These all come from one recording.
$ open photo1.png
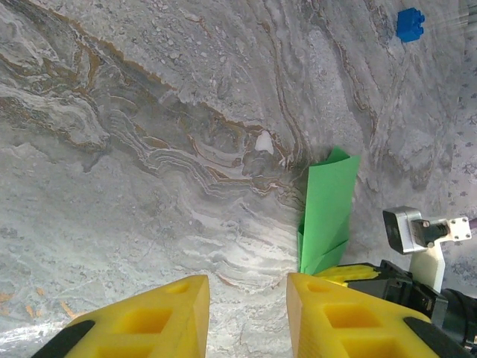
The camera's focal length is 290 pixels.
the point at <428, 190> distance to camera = 21.0in
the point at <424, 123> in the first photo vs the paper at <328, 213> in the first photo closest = the paper at <328, 213> in the first photo
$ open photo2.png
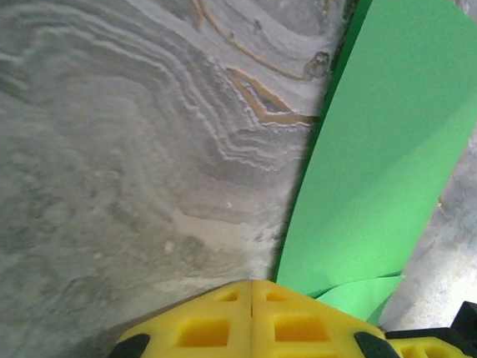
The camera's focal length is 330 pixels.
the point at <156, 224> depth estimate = 2.7in
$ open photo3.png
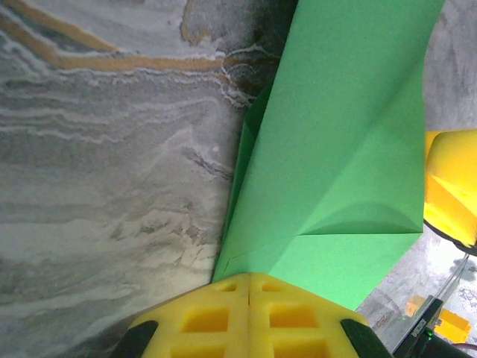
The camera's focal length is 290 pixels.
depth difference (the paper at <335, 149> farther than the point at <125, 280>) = 1.4in
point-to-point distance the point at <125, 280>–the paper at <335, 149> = 2.9in
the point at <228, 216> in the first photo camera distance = 8.6in
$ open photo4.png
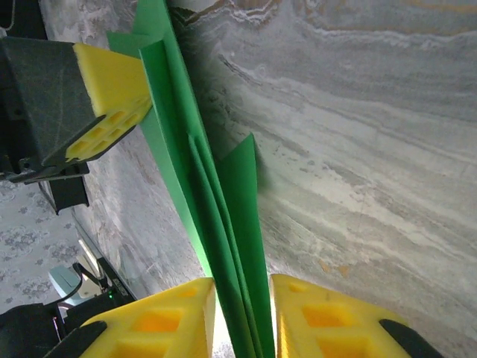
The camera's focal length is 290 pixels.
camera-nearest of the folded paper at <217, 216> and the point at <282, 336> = the point at <282, 336>
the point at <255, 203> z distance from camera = 4.6in
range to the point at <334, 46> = 3.1in
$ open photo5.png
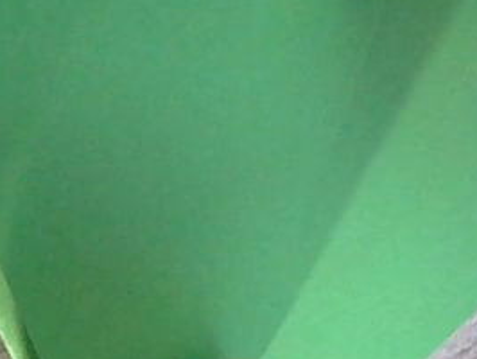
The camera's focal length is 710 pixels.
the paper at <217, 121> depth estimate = 3.3in
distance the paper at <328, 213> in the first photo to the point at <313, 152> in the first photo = 2.6in
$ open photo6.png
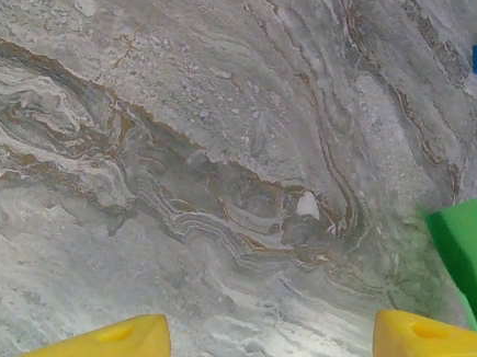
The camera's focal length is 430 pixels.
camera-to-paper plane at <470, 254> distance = 14.6in
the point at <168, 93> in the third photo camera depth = 2.3in
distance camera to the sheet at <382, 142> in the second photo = 4.4in
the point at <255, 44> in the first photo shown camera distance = 8.9in
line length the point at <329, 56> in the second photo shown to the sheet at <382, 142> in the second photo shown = 1.7in
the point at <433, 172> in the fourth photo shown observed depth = 2.6in
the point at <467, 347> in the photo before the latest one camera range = 5.3in
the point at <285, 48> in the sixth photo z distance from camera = 11.7in
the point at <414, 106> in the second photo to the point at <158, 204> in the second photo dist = 4.0in
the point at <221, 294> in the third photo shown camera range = 3.0in
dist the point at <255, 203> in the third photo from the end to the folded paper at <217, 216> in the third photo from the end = 0.6in
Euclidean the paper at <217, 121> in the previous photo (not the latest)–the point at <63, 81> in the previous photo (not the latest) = 0.8in
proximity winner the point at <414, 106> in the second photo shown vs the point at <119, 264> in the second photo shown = the point at <119, 264> in the second photo shown
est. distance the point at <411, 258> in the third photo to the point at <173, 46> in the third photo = 10.3in
